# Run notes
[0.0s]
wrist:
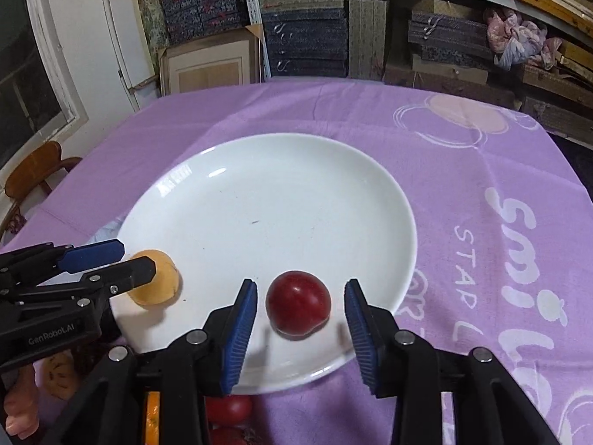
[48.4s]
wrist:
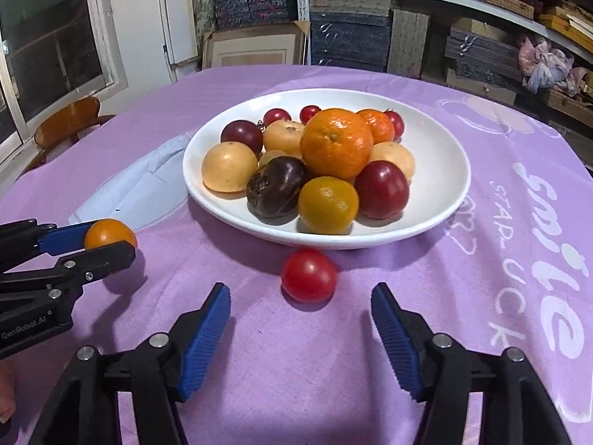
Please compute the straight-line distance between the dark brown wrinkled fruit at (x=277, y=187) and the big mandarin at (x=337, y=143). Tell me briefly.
Roughly 5.0 centimeters.

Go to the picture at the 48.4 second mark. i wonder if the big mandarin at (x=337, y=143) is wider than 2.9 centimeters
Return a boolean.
True

